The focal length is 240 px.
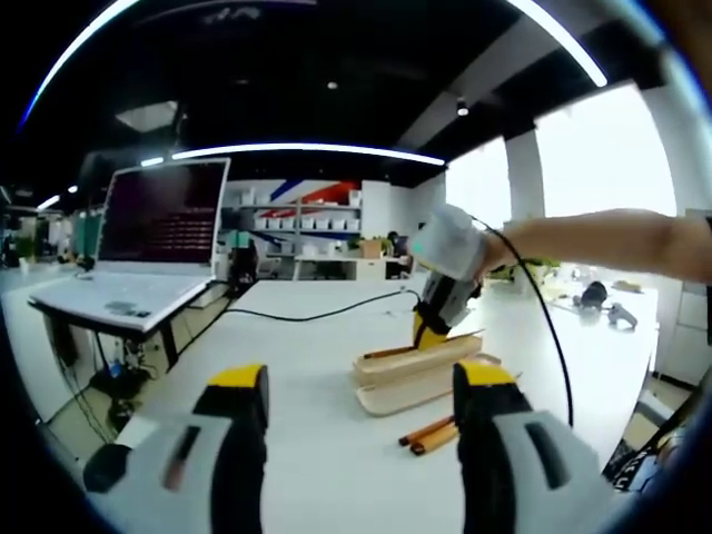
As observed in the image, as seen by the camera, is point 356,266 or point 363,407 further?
point 356,266

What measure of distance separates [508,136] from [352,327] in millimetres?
3384

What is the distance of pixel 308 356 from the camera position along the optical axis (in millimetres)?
356

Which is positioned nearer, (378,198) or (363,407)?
(363,407)

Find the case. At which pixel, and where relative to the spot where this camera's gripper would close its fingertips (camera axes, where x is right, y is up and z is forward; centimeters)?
(417, 373), offset (8.0, -10.4, 17.3)

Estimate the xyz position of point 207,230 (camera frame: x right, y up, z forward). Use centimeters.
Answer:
(-28.9, 6.1, 36.1)

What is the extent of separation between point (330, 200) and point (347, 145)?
1683mm

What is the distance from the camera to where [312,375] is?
297mm

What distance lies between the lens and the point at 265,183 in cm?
467.2

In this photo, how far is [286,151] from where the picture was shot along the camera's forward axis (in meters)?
4.18

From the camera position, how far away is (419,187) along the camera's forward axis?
17.082 feet

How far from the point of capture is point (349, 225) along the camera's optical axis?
16.568 ft

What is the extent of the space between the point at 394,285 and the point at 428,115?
8.689 feet

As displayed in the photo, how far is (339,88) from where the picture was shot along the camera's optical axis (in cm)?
233.6

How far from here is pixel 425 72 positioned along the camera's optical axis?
1.93 meters

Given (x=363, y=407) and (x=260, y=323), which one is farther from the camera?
(x=260, y=323)

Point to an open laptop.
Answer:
(156, 234)

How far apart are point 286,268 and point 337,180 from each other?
2372 mm

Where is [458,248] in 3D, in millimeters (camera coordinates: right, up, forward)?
(97, 15, 221)
